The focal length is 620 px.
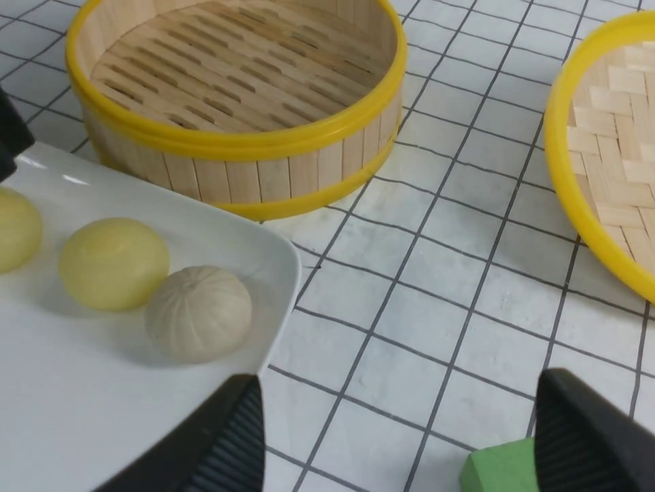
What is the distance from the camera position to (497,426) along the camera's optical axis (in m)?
0.312

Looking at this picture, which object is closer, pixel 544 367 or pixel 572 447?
pixel 572 447

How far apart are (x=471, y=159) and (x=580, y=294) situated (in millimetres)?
129

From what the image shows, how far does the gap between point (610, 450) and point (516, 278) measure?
0.989ft

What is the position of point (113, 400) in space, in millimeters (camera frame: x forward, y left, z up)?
(321, 108, -78)

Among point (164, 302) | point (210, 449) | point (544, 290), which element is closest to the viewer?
point (210, 449)

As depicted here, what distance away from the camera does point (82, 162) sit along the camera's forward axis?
0.405 m

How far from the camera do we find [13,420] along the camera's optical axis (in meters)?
0.315

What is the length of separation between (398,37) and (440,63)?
0.110m

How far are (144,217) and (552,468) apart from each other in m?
0.332

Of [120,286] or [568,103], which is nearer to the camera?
[120,286]

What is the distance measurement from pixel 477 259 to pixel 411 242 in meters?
0.043

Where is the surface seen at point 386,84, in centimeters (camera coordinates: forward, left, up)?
(39.0, -3.7, 10.2)

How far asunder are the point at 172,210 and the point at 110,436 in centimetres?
14.0

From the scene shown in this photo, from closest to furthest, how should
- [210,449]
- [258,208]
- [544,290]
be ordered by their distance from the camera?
[210,449] < [544,290] < [258,208]

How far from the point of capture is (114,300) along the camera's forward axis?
338 mm

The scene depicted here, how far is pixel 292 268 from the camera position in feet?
1.145

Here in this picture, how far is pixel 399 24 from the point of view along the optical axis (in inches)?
16.94

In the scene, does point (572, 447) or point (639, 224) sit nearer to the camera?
point (572, 447)

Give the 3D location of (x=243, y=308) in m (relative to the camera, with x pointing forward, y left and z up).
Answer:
(0.324, 0.043, -0.032)

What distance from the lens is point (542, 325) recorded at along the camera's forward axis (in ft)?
1.151

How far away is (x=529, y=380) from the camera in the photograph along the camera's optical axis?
0.328 m

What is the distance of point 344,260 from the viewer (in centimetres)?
38.3
